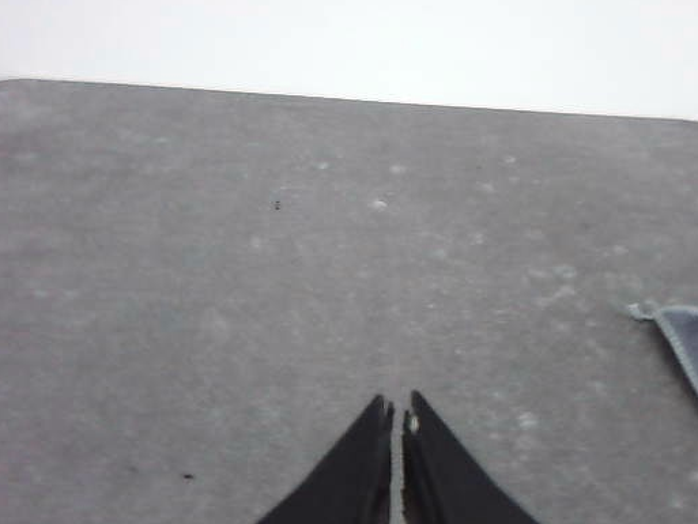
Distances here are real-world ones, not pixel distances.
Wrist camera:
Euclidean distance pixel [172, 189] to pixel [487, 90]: 0.38 metres
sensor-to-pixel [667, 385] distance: 0.31 metres
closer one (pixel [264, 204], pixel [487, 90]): Pixel [264, 204]
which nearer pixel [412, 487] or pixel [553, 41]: Pixel [412, 487]
